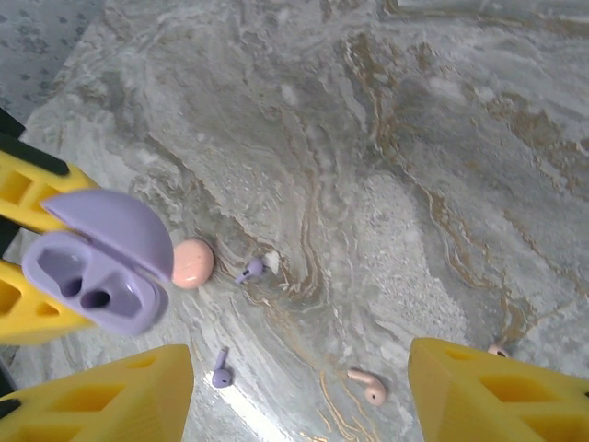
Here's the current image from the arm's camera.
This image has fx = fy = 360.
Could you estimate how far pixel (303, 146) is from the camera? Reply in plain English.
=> It's 35.7 cm away.
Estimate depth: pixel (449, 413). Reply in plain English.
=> Pixel (449, 413) sits about 7.1 cm away.
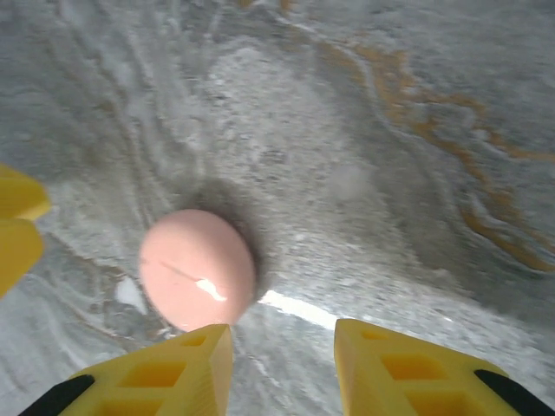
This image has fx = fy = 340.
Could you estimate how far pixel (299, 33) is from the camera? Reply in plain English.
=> It's 10.7 cm away.
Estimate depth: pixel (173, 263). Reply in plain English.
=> Pixel (173, 263) sits about 12.3 cm away.
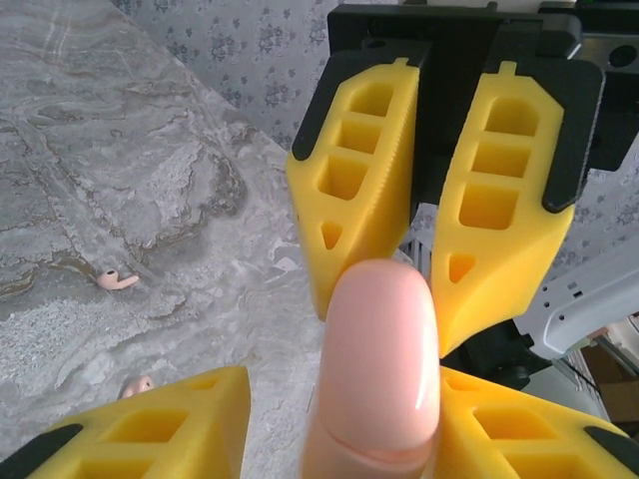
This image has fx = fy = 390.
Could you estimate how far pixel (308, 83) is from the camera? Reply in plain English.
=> It's 64.1 cm away.
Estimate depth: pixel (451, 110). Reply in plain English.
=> Pixel (451, 110) sits about 12.5 cm away.
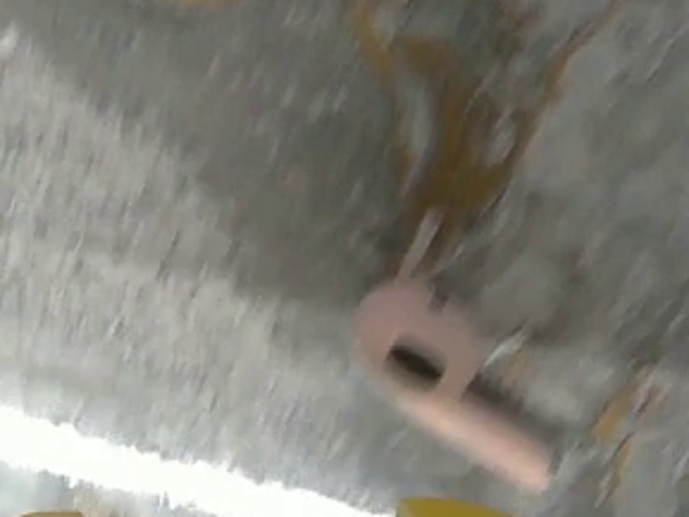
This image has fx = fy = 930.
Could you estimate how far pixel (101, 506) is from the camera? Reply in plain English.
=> It's 13.4 cm away.
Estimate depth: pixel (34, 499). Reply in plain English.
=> Pixel (34, 499) sits about 13.5 cm away.
